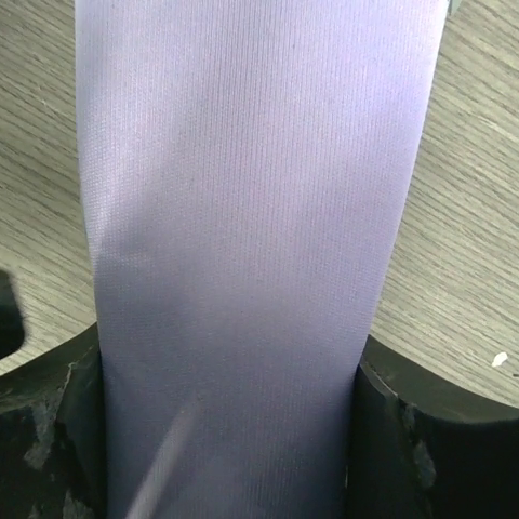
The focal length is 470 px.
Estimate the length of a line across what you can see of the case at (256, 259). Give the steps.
Real span ≈ 5.4 cm
Edge pixels: (92, 259), (389, 259)
Apparent span = 389 − 92 = 297 px
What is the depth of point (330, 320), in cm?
8.3
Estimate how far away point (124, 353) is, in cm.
8.7
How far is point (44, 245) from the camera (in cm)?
15.0
